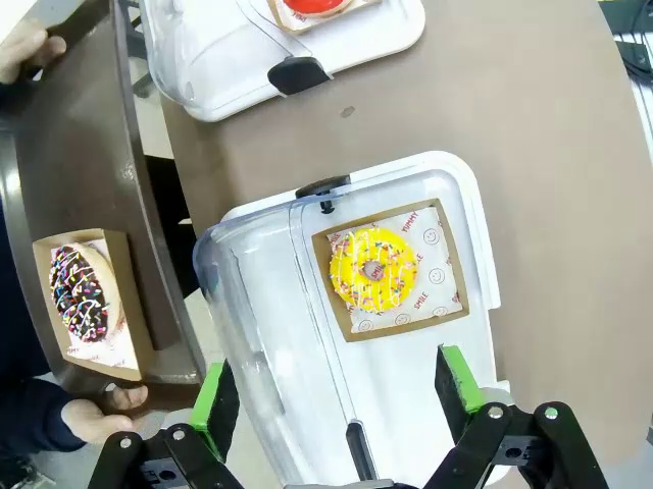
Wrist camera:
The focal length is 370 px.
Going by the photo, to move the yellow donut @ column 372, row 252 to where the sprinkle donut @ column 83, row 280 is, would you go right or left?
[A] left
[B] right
A
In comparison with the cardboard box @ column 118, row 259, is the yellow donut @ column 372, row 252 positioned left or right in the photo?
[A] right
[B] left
A
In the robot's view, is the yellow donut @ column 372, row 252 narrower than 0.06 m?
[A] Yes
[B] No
B
